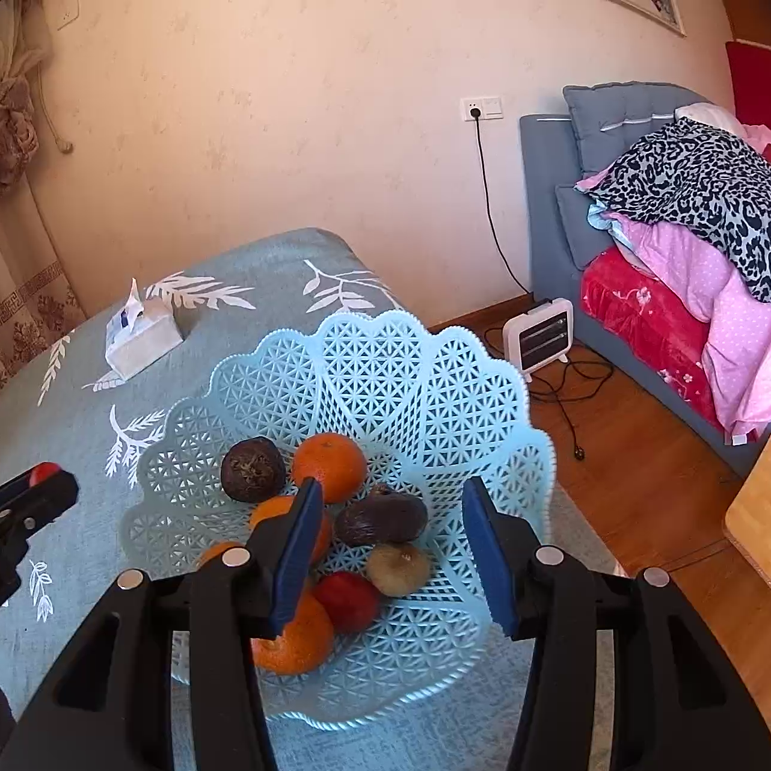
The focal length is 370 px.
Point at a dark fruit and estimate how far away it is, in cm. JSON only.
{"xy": [385, 516], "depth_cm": 15.0}
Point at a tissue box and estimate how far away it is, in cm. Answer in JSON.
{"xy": [141, 335], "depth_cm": 34.8}
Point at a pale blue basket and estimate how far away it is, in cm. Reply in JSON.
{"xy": [435, 414], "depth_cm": 20.3}
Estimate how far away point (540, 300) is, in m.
1.493
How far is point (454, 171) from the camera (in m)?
1.141
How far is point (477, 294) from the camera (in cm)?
148.5
